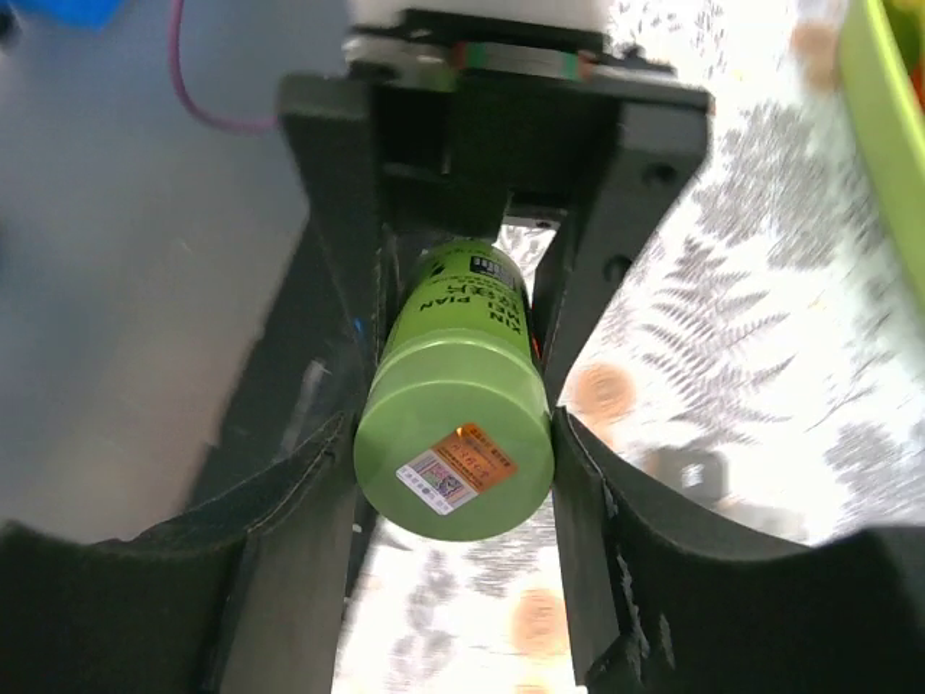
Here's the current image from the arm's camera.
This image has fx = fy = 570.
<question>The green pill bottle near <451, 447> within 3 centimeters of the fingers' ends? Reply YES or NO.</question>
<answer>YES.</answer>
